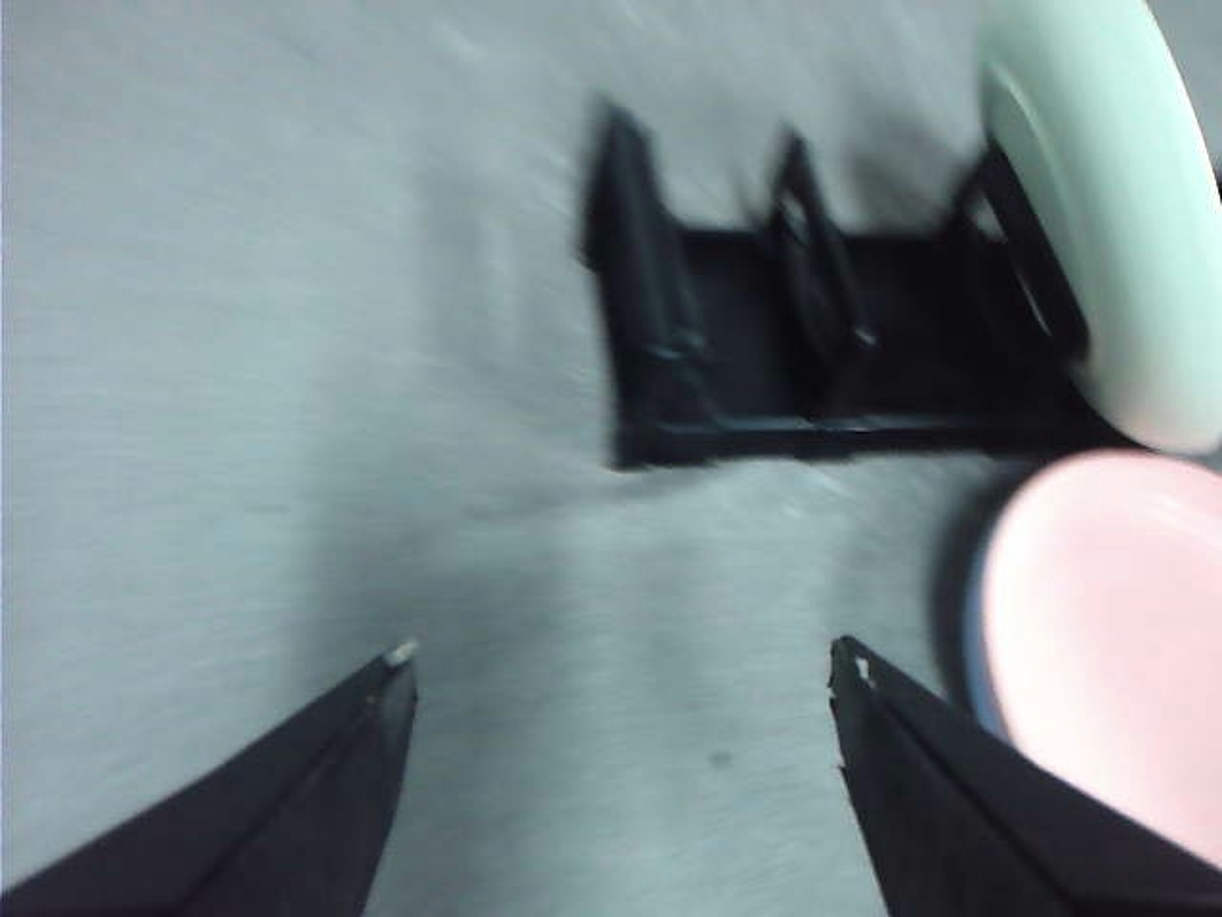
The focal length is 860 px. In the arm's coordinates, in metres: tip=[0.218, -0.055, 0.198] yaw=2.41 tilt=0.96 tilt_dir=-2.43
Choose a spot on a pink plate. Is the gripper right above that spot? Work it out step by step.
Pink plate: at (1117, 631)
Going straight down, the gripper lands at: (530, 873)
Offset right in the image ≈ 0.227 m
Offset up in the image ≈ 0.091 m
Image right, in the arm's axes = (cos(yaw), sin(yaw)) = (cos(2.41), sin(2.41)) = (-0.744, 0.668)
Image up, in the arm's axes = (-sin(yaw), cos(yaw)) = (-0.668, -0.744)
Move = offset right × image right + offset up × image up = 0.227 × (-0.744, 0.668) + 0.091 × (-0.668, -0.744) = (-0.230, 0.084) m
Target = tip + move = (0.218, -0.055) + (-0.230, 0.084) = (-0.012, 0.029) m
Length of the move = √((-0.230)² + 0.084²) = 0.245 m
Lined up (within 0.02 m)? 0.245 ≥ 0.02, so no
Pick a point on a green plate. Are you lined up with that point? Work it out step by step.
Green plate: at (1108, 213)
Going straight down, the gripper lands at: (530, 873)
Offset right in the image ≈ 0.161 m
Offset up in the image ≈ 0.173 m
Image right, in the arm's axes = (cos(yaw), sin(yaw)) = (cos(2.41), sin(2.41)) = (-0.744, 0.668)
Image up, in the arm's axes = (-sin(yaw), cos(yaw)) = (-0.668, -0.744)
Move = offset right × image right + offset up × image up = 0.161 × (-0.744, 0.668) + 0.173 × (-0.668, -0.744) = (-0.235, -0.021) m
Target = tip + move = (0.218, -0.055) + (-0.235, -0.021) = (-0.017, -0.076) m
Length of the move = √((-0.235)² + (-0.021)²) = 0.236 m
Lined up (within 0.02 m)? 0.236 ≥ 0.02, so no
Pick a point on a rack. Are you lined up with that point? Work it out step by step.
Rack: at (802, 335)
Going straight down, the gripper lands at: (530, 873)
Offset right in the image ≈ 0.103 m
Offset up in the image ≈ 0.208 m
Image right, in the arm's axes = (cos(yaw), sin(yaw)) = (cos(2.41), sin(2.41)) = (-0.744, 0.668)
Image up, in the arm's axes = (-sin(yaw), cos(yaw)) = (-0.668, -0.744)
Move = offset right × image right + offset up × image up = 0.103 × (-0.744, 0.668) + 0.208 × (-0.668, -0.744) = (-0.216, -0.086) m
Target = tip + move = (0.218, -0.055) + (-0.216, -0.086) = (0.002, -0.141) m
Length of the move = √((-0.216)² + (-0.086)²) = 0.232 m
Lined up (within 0.02 m)? 0.232 ≥ 0.02, so no
